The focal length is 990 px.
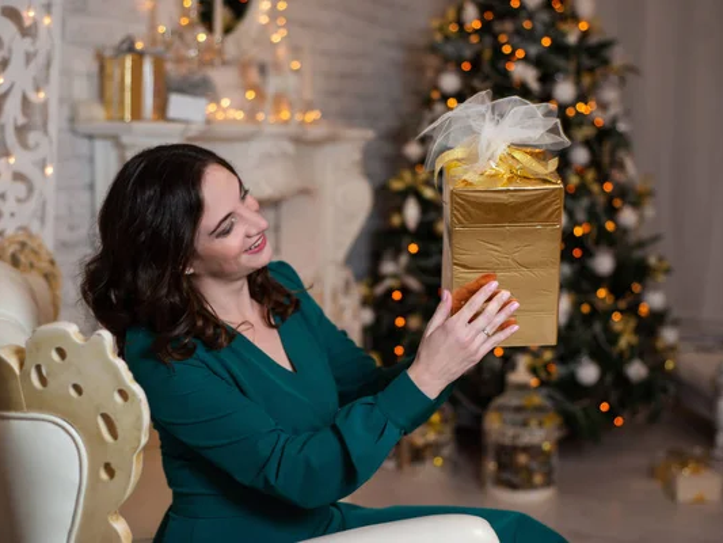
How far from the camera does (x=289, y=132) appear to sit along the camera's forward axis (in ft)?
11.0

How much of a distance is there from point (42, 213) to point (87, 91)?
584mm

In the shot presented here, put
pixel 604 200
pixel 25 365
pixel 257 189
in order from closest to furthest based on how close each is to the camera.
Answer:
pixel 25 365
pixel 257 189
pixel 604 200

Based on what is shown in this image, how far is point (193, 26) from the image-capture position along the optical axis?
3229mm

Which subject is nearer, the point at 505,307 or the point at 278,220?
the point at 505,307

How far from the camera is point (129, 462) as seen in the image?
3.84 ft

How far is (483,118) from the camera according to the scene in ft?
5.04

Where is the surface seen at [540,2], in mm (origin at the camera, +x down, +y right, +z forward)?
(-1033, 687, 3818)

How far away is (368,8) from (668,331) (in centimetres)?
195

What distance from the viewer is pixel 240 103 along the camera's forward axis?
340cm

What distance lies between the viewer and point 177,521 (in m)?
1.64

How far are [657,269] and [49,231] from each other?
2.46m

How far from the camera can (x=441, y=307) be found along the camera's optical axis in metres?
1.52

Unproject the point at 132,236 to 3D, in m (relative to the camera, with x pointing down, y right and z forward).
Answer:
(-0.05, -0.36, 1.57)

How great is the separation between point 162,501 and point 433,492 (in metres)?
1.69

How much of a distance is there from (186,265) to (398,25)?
3.44 metres

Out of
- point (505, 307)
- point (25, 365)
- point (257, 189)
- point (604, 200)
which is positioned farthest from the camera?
point (604, 200)

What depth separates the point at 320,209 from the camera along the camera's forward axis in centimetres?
392

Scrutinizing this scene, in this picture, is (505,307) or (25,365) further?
(505,307)

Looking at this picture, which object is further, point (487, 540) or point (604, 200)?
point (604, 200)

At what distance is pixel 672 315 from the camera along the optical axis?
16.9 ft

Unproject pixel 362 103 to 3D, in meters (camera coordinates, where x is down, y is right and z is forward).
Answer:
(-0.77, 0.01, 4.56)

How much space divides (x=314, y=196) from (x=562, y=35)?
1.14 meters
